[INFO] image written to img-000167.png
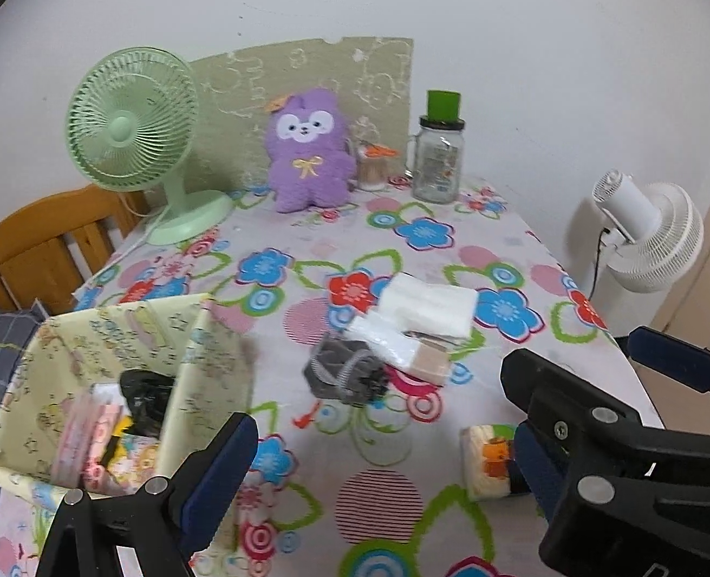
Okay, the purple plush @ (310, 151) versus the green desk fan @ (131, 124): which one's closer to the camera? the green desk fan
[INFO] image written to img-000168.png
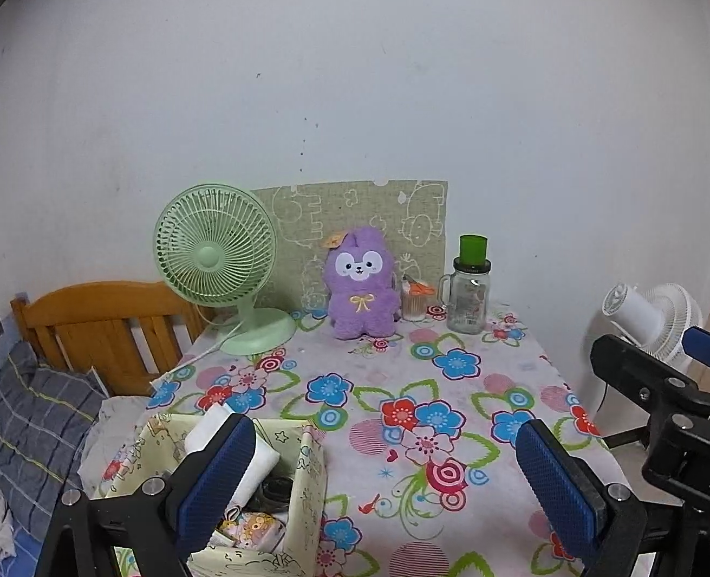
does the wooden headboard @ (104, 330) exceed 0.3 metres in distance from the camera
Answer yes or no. yes
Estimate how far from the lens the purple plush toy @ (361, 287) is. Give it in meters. about 0.627 metres
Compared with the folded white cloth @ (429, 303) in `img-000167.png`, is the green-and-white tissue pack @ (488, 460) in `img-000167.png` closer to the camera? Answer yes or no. yes
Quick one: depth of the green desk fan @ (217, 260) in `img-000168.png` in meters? about 0.497 metres
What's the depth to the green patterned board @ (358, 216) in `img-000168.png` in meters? about 0.699 metres
